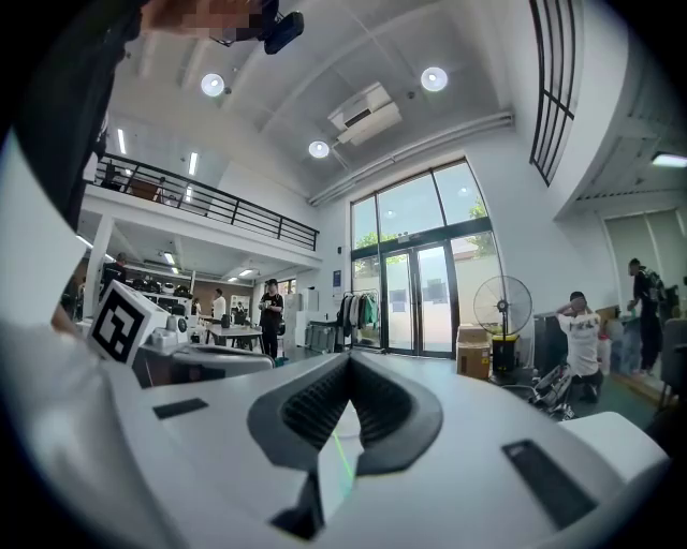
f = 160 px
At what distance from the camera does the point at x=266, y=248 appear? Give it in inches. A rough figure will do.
153 in

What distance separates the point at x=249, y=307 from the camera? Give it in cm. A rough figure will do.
706 cm

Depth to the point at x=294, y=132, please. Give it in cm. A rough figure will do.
373 cm

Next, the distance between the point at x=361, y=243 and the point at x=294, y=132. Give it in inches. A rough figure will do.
154 in

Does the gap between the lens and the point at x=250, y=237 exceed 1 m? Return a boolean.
true

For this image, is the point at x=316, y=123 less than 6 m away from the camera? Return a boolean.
true

